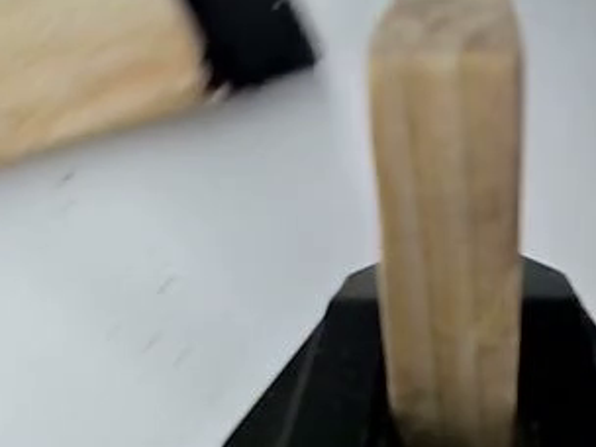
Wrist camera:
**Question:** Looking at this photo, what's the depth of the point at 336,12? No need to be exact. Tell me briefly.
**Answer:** Roughly 0.17 m from the viewpoint.

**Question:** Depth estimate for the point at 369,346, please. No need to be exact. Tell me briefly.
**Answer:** About 0.07 m from the camera.

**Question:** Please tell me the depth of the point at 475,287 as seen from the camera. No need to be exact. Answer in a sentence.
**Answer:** I'd estimate 0.05 m.

